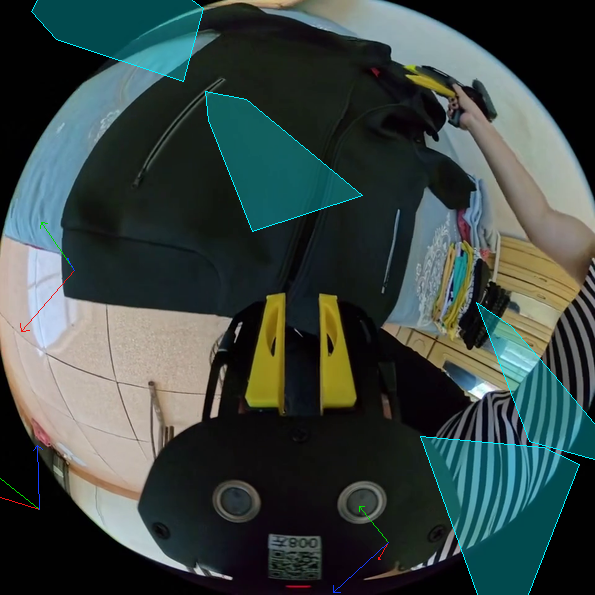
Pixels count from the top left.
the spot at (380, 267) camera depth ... 332 mm
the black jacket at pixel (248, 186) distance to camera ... 168 mm
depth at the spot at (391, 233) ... 320 mm
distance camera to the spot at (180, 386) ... 745 mm
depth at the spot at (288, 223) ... 210 mm
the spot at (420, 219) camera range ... 419 mm
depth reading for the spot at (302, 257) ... 239 mm
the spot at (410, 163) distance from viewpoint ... 280 mm
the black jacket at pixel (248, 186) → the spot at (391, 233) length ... 294 mm
